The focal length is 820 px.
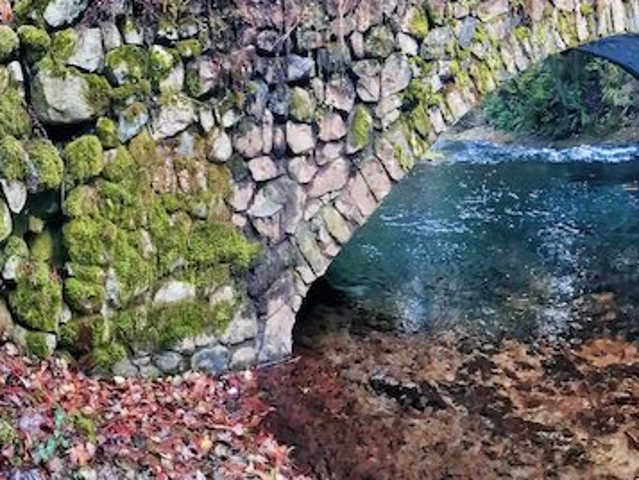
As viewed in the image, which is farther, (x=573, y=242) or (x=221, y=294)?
(x=573, y=242)

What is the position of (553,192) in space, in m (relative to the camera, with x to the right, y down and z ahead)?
(3.40, -0.68, 11.52)

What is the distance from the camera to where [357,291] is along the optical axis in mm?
7149

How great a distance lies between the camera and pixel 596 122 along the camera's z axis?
17.1 metres

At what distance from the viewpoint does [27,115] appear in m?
4.50

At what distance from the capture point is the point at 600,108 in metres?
17.2

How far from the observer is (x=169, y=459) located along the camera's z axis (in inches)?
151

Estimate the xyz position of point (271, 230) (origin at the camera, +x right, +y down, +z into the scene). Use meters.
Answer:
(-0.29, -0.07, 5.34)

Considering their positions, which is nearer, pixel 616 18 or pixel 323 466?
pixel 323 466

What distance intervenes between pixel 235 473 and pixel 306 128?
2378 millimetres

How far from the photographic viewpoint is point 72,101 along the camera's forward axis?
4.56 m

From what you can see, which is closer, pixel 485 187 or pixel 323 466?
pixel 323 466

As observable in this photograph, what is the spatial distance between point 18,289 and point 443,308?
3330mm

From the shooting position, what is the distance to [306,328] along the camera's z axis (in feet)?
20.2

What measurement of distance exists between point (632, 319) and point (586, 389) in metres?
1.43

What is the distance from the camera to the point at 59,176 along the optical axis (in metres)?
4.55

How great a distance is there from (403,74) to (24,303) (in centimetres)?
293

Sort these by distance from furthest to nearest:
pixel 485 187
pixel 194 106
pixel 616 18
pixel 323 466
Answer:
pixel 485 187 > pixel 616 18 > pixel 194 106 > pixel 323 466

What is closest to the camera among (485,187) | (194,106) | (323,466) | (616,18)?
(323,466)

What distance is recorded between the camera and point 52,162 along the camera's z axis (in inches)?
178

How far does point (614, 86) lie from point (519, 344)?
40.0ft

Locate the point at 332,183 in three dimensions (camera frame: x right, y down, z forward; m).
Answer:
(0.09, -0.39, 5.58)

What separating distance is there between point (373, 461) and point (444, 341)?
1.79m
